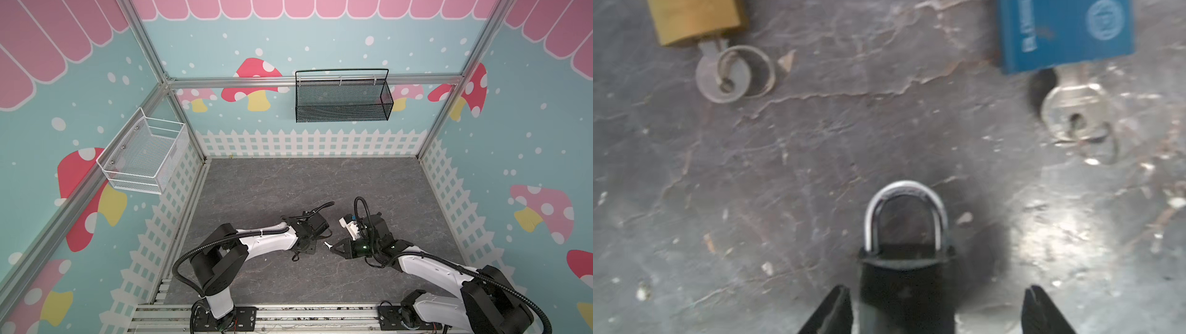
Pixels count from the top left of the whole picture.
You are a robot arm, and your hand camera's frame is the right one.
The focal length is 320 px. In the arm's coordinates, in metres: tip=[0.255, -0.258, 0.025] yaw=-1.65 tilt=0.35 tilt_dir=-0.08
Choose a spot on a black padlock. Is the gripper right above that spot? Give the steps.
Black padlock: pixel (905, 294)
Going straight down, the gripper lands at: (931, 303)
Offset right in the picture ~ -0.008 m
Offset up in the picture ~ 0.002 m
Picture right, in the arm's axes = (cos(yaw), sin(yaw)) = (cos(-1.65), sin(-1.65)) = (-0.079, -0.997)
Picture up, in the arm's axes = (-sin(yaw), cos(yaw)) = (0.997, -0.079)
Move = offset right * picture right + offset up * picture up = -0.008 * (-0.079, -0.997) + 0.002 * (0.997, -0.079) = (0.003, 0.008) m
Goal = tip + move = (0.255, -0.258) + (0.003, 0.008) = (0.258, -0.250) m
Distance to move = sqrt(0.003**2 + 0.008**2) = 0.009 m
Lined up (within 0.02 m)? 0.009 < 0.02, so yes
